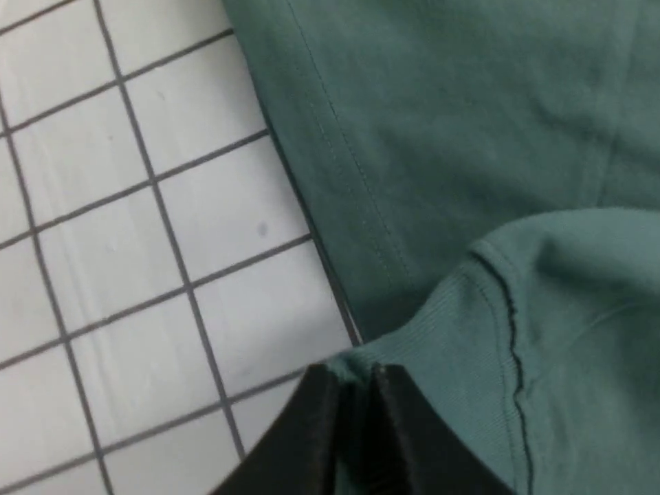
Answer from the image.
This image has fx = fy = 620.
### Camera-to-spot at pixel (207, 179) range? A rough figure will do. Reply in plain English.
I'd estimate 22 cm.

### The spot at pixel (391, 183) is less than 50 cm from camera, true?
yes

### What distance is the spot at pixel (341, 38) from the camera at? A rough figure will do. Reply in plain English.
Depth: 21 cm.

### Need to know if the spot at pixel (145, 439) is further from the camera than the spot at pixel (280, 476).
yes

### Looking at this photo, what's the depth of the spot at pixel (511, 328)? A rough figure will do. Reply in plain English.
Roughly 18 cm.

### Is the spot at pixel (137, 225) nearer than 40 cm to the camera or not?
yes

